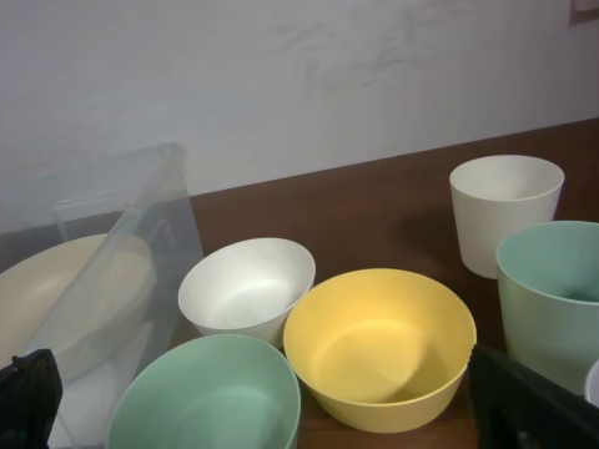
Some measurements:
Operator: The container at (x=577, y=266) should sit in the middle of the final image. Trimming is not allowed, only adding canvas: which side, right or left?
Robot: right
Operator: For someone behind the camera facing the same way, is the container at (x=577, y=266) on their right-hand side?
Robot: yes
